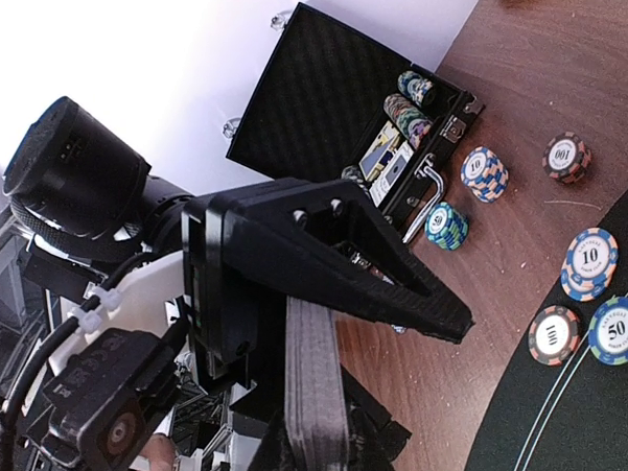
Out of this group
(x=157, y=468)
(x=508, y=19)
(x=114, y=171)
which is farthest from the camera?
(x=157, y=468)

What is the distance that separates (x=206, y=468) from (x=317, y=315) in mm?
1054

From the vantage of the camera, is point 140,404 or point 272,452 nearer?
point 272,452

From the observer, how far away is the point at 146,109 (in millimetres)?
573

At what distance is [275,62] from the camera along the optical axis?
52.2 centimetres

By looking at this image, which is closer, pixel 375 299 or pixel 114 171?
pixel 375 299

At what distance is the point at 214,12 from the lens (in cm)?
48.6

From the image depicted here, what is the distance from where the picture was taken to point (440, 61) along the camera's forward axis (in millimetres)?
534

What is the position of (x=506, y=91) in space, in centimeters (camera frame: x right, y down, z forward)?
(20.8, -15.6, 32.4)

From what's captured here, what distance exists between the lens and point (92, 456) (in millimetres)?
74

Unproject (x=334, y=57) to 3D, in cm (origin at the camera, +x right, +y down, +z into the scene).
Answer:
(3.3, -28.5, 52.1)

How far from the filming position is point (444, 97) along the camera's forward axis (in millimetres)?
420

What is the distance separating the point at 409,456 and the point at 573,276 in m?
0.21

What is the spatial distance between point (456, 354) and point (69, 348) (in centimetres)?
28.3

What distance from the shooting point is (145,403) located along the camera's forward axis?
0.329ft

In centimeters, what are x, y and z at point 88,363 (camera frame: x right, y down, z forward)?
(-6.8, 3.9, 8.7)

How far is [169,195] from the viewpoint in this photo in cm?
18.6

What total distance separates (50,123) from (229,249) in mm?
110

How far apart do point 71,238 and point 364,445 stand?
0.17 m

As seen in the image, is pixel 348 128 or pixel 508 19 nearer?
pixel 508 19

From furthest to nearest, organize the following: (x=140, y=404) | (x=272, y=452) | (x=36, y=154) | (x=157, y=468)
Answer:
(x=157, y=468) > (x=36, y=154) > (x=140, y=404) > (x=272, y=452)

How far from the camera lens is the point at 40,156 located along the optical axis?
11.7cm

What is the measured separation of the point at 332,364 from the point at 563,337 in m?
0.19
